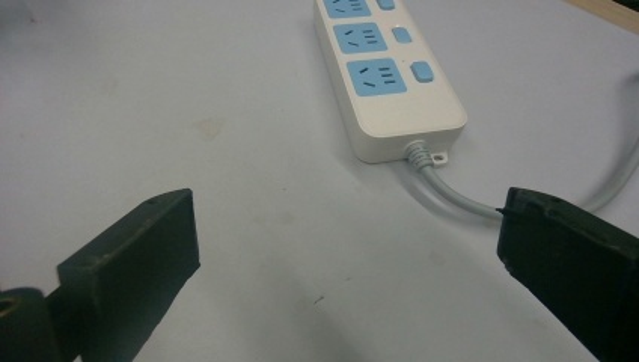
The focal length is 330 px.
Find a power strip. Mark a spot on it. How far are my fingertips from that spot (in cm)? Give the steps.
Where the fingertips would meet: at (344, 199), depth ≈ 11.2 cm
Power strip: at (400, 106), depth ≈ 20.5 cm
Ahead = object depth − fingertip depth = 20.5 − 11.2 = 9.3 cm
Right of the fingertips ≈ 4.2 cm
Down from the fingertips ≈ -5.3 cm
Total distance = √(ahead² + right² + down²) = √(9.3² + 4.2² + (-5.3)²) = 11.5 cm
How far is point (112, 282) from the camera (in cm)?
6.2
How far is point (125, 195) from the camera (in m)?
0.20
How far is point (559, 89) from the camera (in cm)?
26.2
